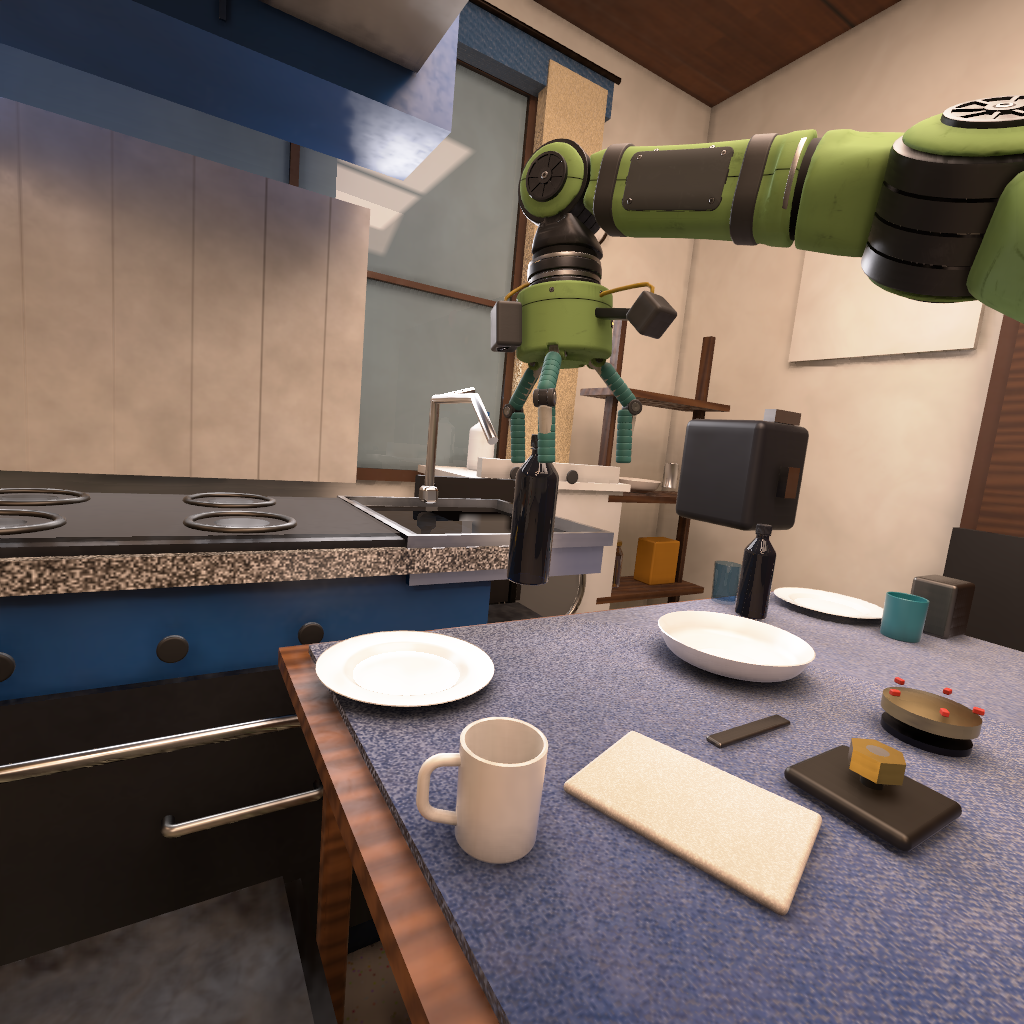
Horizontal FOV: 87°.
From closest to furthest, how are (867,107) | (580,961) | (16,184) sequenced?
(580,961) < (16,184) < (867,107)

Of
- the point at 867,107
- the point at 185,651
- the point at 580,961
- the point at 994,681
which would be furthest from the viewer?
the point at 867,107

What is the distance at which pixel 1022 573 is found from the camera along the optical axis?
156.5 centimetres

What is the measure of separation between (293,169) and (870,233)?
85.82 inches

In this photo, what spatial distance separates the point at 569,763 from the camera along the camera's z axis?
0.626 metres

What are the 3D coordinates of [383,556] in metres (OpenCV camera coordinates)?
(-0.243, 0.084, 1.022)

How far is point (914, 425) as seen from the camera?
2110 millimetres

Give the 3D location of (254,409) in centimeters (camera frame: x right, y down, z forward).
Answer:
(-86.6, -34.5, 181.6)

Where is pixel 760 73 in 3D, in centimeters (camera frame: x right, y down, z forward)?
(121.5, -214.3, 264.0)

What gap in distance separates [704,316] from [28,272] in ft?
9.302

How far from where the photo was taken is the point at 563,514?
7.134 ft

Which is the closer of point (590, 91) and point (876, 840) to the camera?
point (876, 840)

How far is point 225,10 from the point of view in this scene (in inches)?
43.93

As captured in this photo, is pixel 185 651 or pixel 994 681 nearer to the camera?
pixel 185 651

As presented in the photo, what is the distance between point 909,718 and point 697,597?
7.598 ft

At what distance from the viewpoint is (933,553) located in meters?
2.053

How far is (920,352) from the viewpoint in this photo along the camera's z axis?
2.080m

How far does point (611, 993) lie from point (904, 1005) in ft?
0.681

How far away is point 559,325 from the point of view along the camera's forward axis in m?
0.430

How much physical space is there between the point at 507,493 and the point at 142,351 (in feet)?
4.014

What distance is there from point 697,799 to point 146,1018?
1.969 ft

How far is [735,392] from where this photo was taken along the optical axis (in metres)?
2.793

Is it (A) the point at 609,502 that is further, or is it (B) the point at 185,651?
(A) the point at 609,502
